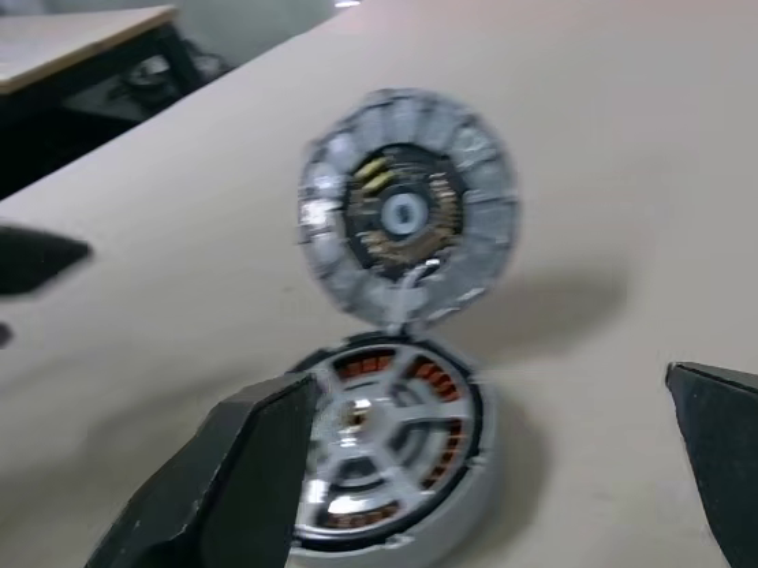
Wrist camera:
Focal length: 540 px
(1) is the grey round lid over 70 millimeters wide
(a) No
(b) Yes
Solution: (b) Yes
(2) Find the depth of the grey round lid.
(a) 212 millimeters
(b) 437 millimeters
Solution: (a) 212 millimeters
